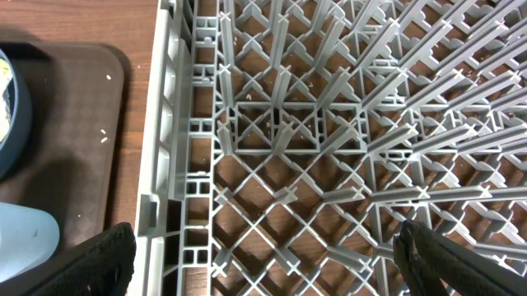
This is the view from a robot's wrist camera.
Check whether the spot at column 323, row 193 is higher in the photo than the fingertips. yes
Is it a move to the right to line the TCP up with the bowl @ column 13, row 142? no
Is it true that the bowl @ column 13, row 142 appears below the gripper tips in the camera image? no
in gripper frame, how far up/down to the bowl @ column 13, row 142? 30 mm down
